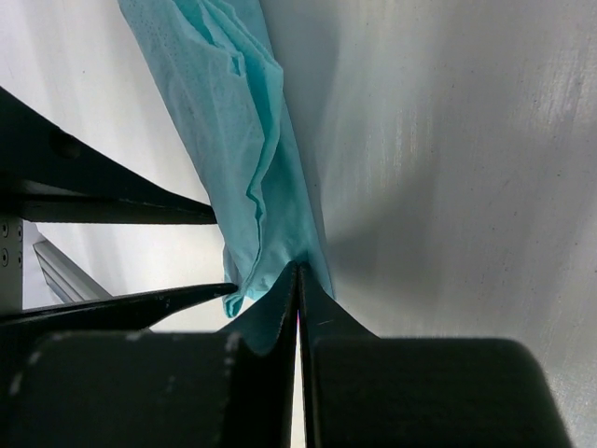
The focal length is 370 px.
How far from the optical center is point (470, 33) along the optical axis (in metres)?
0.09

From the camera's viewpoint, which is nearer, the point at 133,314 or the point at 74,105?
the point at 133,314

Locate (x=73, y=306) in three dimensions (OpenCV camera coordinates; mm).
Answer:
(-65, 22, 102)

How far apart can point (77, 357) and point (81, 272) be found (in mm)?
474

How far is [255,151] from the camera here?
0.426 ft

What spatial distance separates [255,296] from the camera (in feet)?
0.56

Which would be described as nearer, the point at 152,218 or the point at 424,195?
the point at 424,195

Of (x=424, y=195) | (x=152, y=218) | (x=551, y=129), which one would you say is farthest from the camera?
(x=152, y=218)

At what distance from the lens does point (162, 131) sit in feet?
0.66

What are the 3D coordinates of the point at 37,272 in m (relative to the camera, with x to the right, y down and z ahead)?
(-0.430, 0.073, 0.585)

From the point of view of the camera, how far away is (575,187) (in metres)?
0.08

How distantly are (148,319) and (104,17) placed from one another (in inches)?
6.96

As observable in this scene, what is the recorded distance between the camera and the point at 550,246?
0.297 feet

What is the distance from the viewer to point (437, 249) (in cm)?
11.2

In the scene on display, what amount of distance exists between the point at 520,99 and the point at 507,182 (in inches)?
0.79

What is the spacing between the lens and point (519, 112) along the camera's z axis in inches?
3.38

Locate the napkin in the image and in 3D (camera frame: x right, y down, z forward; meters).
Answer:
(234, 112), at (-0.024, -0.040, 0.127)

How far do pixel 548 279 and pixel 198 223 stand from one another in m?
0.13
